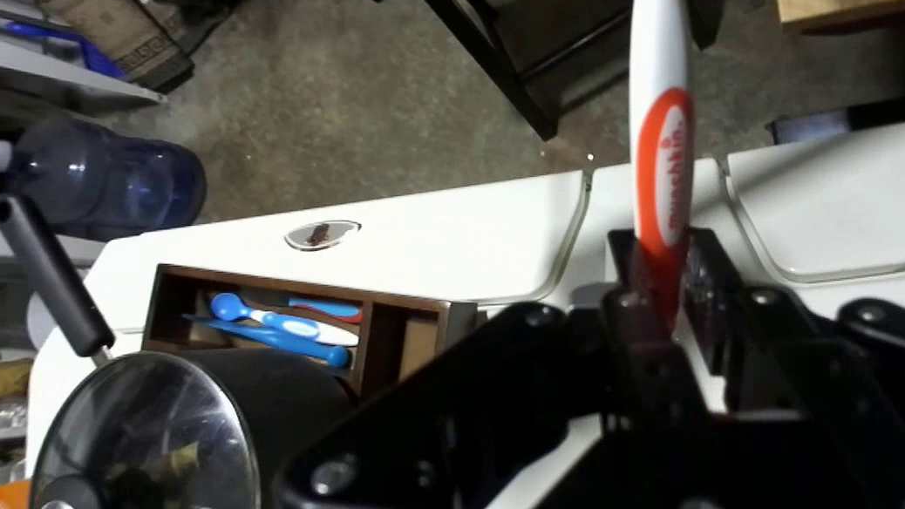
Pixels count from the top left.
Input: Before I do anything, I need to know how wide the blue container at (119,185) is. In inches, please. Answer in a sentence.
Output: Side to side, the width of the blue container at (119,185) is about 10.6 inches.
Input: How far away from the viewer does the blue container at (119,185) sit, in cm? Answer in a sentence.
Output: From the viewpoint of this photo, the blue container at (119,185) is 172.2 centimeters away.
